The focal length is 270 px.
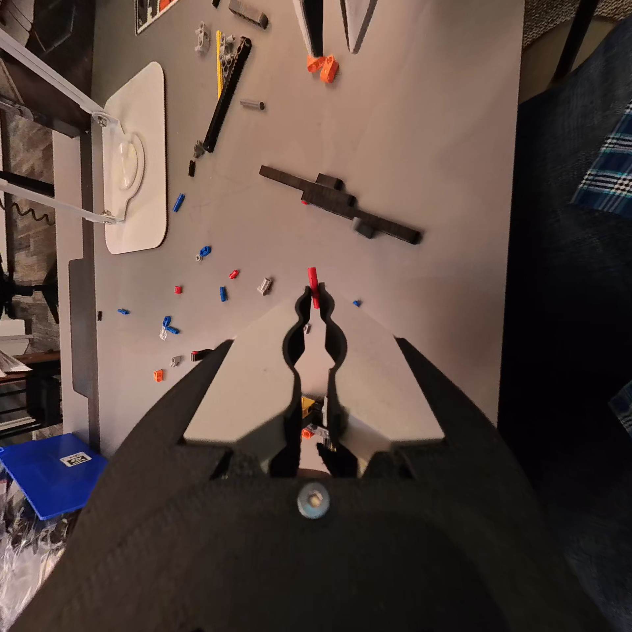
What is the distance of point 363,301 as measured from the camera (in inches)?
7.98

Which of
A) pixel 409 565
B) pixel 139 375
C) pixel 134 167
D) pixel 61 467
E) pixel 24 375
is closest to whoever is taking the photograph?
pixel 409 565

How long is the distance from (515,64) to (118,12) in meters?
0.535

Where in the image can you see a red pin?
(313, 285)

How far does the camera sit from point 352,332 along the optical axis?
0.098m

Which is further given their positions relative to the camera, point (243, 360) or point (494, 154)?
point (494, 154)

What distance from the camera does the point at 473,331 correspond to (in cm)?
16.5

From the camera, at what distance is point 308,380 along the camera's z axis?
232mm

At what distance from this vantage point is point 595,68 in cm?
16.4

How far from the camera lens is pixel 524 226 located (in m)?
0.185

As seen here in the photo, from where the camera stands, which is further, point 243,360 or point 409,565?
point 243,360

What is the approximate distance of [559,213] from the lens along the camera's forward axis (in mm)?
171

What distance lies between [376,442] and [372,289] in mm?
146

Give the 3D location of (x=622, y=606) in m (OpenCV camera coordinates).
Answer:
(0.175, 0.166, 0.151)

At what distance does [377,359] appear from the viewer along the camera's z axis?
0.086 m

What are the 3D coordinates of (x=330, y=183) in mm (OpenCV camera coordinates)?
(12, -102, 205)

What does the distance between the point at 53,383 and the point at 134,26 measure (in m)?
1.924

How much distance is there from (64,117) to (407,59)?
0.529 metres
